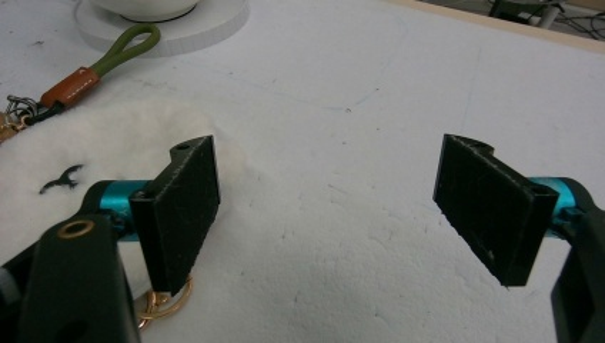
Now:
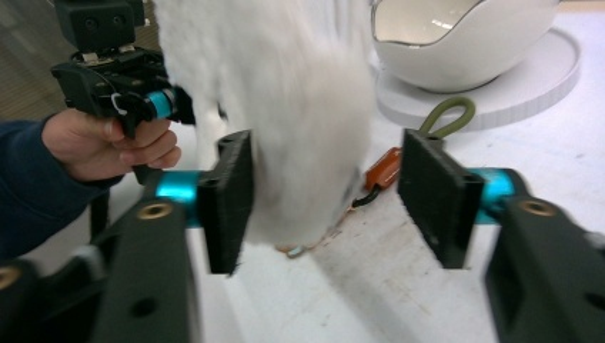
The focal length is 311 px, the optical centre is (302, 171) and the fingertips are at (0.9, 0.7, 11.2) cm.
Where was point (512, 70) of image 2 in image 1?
[203, 3]
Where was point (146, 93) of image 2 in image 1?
out of view
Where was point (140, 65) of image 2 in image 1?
out of view
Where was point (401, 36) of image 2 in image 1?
out of view
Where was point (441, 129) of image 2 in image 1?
[125, 52]
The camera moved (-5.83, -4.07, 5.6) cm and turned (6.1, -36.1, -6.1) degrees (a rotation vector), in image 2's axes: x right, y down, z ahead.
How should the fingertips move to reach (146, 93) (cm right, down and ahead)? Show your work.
Same point in image 1: out of view, so can't triangulate
Depth by eye ≈ 20.1 cm
Right of the camera = (x − centre x) × depth / focal length = (146 − 302) × 20.1 / 311 = -10.1 cm
Down from the camera = (y − centre y) × depth / focal length = (93 − 171) × 20.1 / 311 = -5.0 cm
From the fingertips = (right, down, depth) − fingertips = (-10.1, -5.0, 20.1) − (0.9, 0.7, 11.2) = (-11.0, -5.7, 8.9) cm
If I closed now, would that point be between the fingertips? no
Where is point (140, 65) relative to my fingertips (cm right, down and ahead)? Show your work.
Same point in image 1: out of view, so can't triangulate
Depth by eye ≈ 23.6 cm
Right of the camera = (x − centre x) × depth / focal length = (140 − 302) × 23.6 / 311 = -12.3 cm
Down from the camera = (y − centre y) × depth / focal length = (65 − 171) × 23.6 / 311 = -8.0 cm
From the fingertips = (right, down, depth) − fingertips = (-12.3, -8.0, 23.6) − (0.9, 0.7, 11.2) = (-13.2, -8.7, 12.4) cm
If I closed now, would that point be between the fingertips? no
